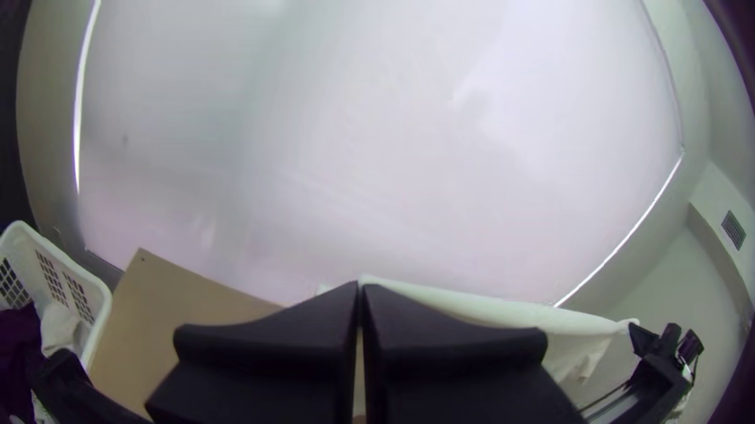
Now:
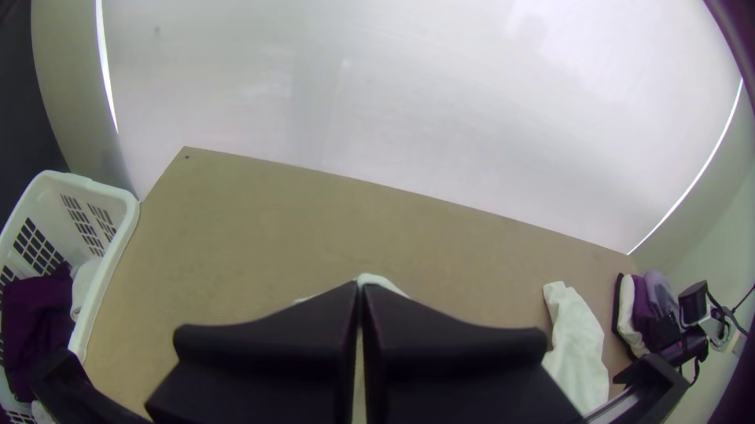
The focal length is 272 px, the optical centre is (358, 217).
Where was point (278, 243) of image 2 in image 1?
hidden
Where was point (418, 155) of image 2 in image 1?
[325, 286]
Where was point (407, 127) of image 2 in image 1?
[319, 268]
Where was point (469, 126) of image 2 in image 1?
[365, 273]
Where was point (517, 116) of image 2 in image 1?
[405, 269]
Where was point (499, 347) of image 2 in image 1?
on the gripper
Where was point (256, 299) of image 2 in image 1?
hidden
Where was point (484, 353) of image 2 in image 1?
on the gripper
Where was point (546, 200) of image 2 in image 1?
hidden
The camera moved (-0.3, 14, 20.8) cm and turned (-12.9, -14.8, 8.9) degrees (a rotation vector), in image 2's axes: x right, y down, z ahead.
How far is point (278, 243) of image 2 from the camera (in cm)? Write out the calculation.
In image 1: hidden, so can't triangulate
Depth by eye ≈ 32.1 cm
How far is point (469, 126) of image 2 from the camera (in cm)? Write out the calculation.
In image 1: (365, 273)
Lens distortion: too large to triangulate
Depth by eye ≈ 45.4 cm
